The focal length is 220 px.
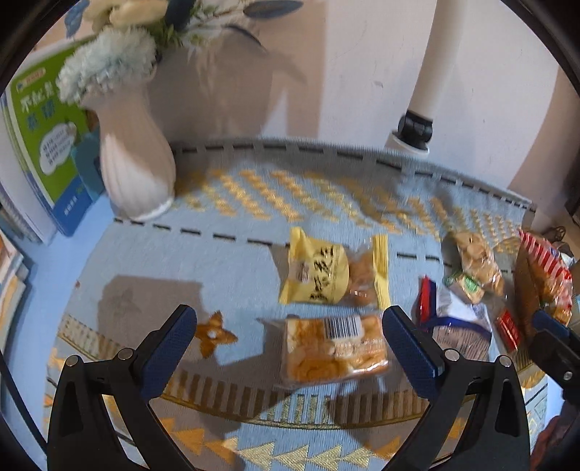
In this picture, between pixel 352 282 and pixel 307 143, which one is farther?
pixel 307 143

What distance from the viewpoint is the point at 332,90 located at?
0.705ft

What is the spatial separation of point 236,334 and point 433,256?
8.73 inches

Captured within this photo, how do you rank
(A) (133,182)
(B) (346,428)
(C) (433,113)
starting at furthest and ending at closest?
(A) (133,182), (C) (433,113), (B) (346,428)

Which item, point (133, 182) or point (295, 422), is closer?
point (295, 422)

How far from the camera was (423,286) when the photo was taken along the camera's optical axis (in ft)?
0.621

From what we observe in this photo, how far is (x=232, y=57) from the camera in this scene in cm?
18.9

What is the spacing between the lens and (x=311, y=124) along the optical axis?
0.253m

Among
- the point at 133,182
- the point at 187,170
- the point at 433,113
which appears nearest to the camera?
the point at 433,113

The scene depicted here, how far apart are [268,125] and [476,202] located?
11.82 inches

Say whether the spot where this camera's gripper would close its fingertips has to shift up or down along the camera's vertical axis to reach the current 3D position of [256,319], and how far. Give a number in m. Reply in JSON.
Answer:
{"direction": "down", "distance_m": 0.031}

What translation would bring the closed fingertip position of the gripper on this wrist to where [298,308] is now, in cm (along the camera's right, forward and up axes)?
(0.9, 5.8, -2.4)

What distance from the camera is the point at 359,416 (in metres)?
0.130

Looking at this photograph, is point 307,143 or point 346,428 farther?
point 307,143

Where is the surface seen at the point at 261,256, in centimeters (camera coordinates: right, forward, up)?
(-2.6, 22.1, -1.4)

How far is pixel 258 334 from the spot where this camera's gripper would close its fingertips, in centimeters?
6.4

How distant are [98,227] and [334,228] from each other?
309mm

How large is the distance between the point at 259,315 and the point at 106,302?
6.39 inches

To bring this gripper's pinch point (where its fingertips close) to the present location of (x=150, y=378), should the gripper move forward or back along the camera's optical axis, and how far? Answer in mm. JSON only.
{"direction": "back", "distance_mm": 74}

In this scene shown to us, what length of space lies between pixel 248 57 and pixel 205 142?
0.391 feet

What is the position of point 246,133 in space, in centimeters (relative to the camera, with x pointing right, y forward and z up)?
(-5.6, 27.2, 14.7)

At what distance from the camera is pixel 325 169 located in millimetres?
229

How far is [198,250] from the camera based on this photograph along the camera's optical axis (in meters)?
0.218

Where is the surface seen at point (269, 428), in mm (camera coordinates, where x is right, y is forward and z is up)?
(-14, 123, -140)

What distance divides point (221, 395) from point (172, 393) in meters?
0.042

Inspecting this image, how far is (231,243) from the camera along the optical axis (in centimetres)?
22.8

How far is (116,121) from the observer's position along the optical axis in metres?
0.139
